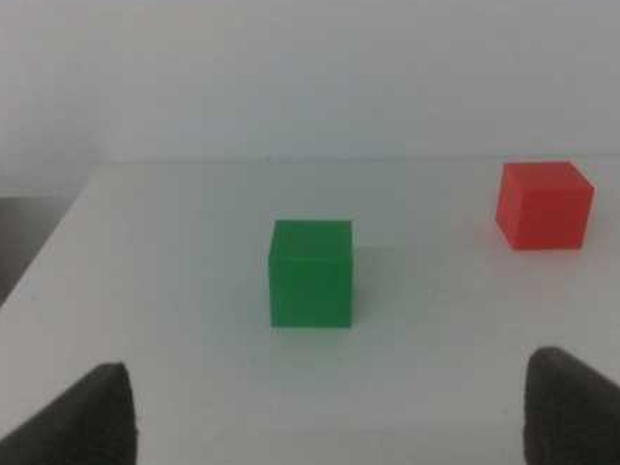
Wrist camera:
(1) Distance of the green cube seen at column 314, row 272 from the lens, in cm?
Solution: 38.6 cm
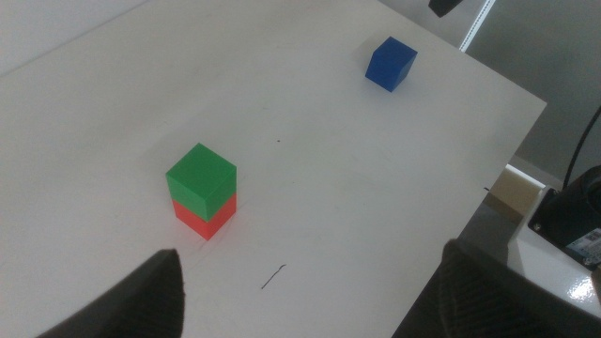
(2) Distance of the spot at pixel column 471, row 72 from the lens, in cm?
Solution: 69.6 cm
